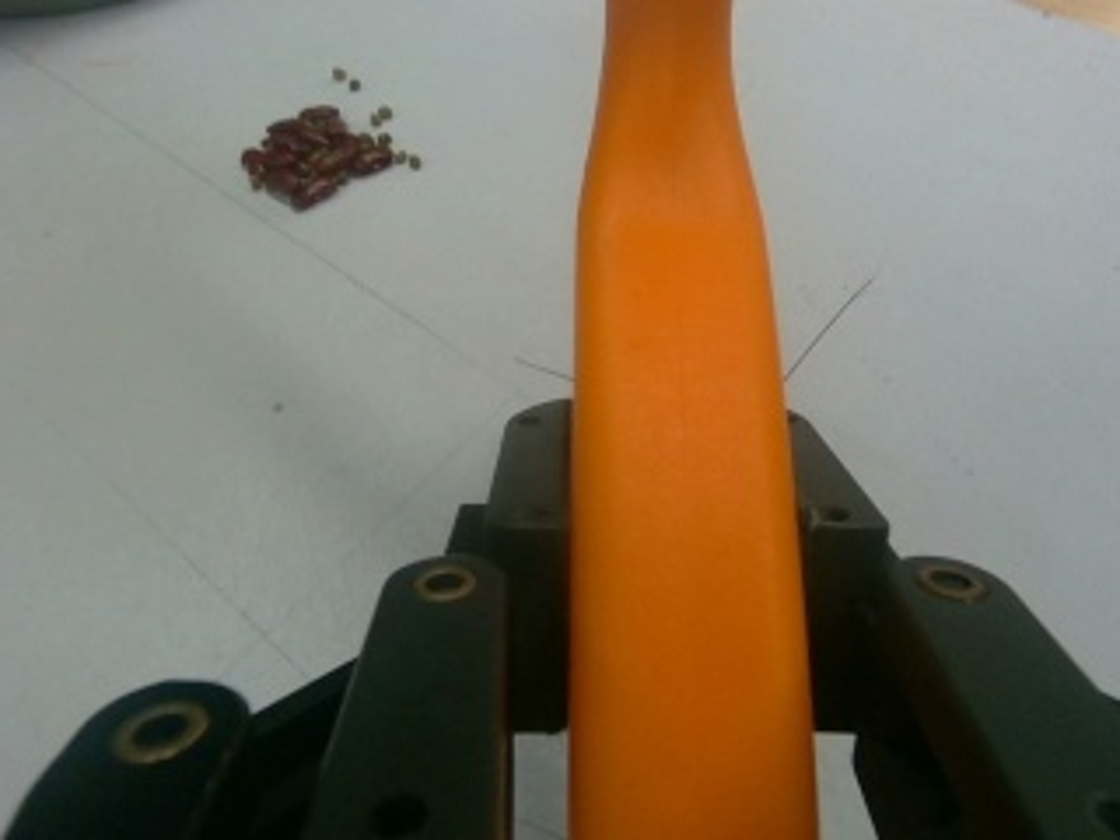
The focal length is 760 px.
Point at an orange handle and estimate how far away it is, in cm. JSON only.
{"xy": [691, 684], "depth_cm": 7.1}
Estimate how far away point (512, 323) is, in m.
0.236
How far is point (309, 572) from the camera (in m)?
0.192
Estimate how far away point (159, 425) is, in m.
0.215
